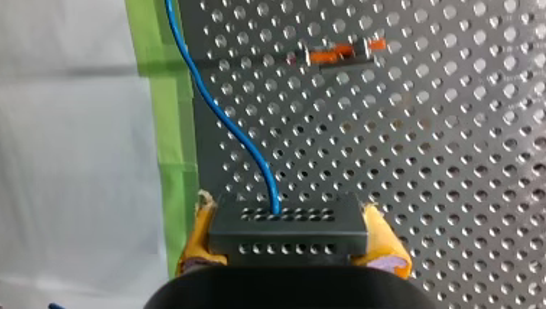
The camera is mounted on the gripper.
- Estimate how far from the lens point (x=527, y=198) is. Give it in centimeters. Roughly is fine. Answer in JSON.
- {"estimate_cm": 33}
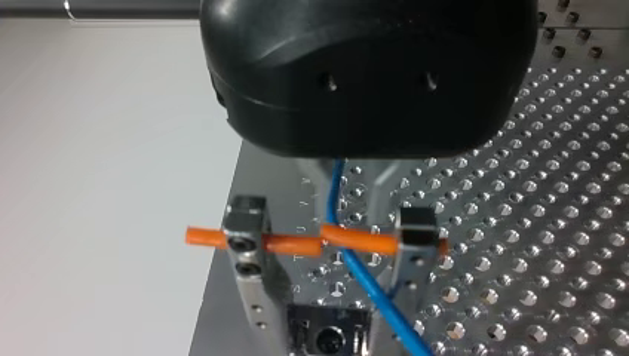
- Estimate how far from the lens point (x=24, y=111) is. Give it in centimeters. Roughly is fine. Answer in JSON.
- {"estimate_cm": 37}
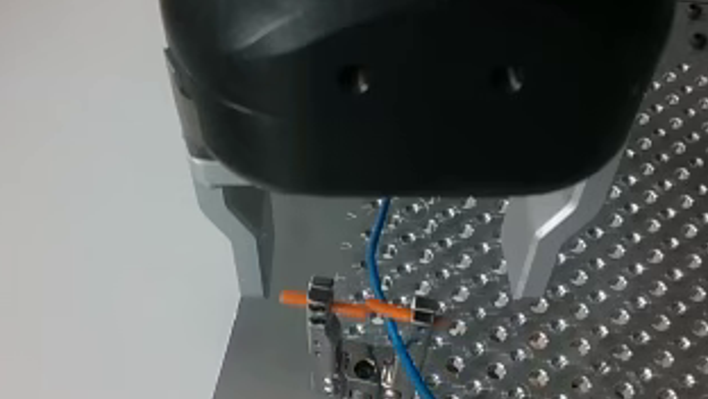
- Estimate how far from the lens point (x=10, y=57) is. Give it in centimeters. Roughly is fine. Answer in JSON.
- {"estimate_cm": 47}
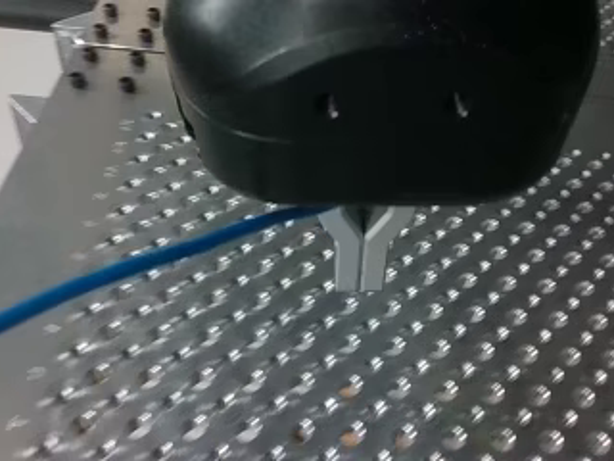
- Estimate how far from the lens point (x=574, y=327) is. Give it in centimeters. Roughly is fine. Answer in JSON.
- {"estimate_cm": 27}
